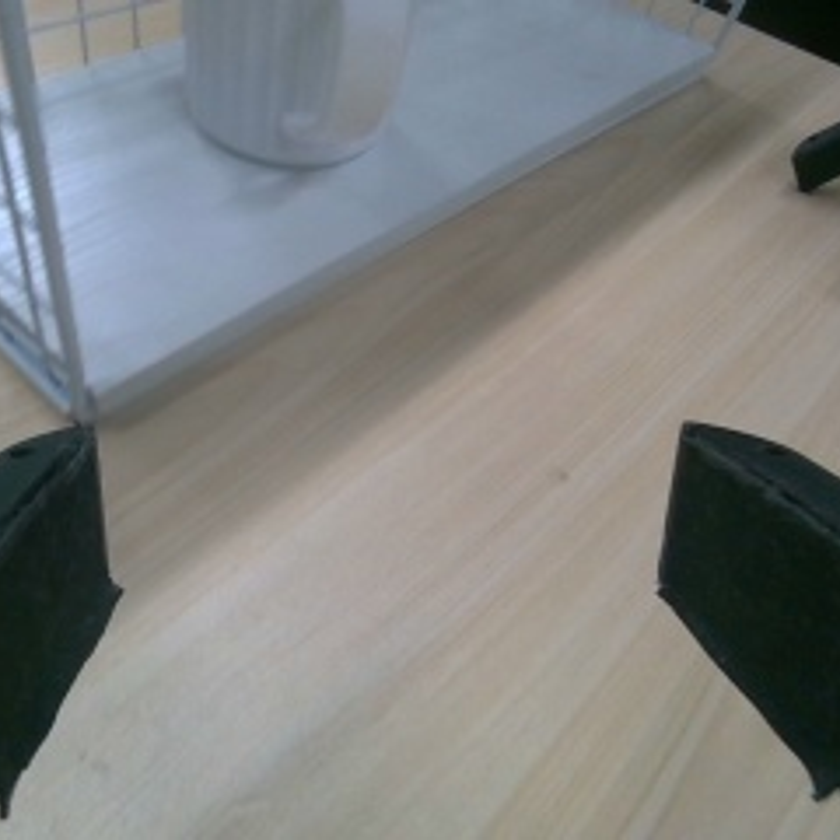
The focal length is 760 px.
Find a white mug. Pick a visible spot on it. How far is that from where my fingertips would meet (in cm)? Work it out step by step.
Where the fingertips would meet: at (373, 470), depth ~ 11.4 cm
White mug: at (295, 61), depth ~ 24.8 cm
Ahead = object depth - fingertip depth = 24.8 - 11.4 = 13.4 cm
Right of the fingertips ~ -1.4 cm
Down from the fingertips ~ -12.5 cm
Total distance = sqrt(ahead**2 + right**2 + down**2) = sqrt(13.4**2 + (-1.4)**2 + (-12.5)**2) = 18.4 cm
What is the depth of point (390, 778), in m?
0.167
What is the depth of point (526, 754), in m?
0.174
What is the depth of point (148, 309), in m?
0.231
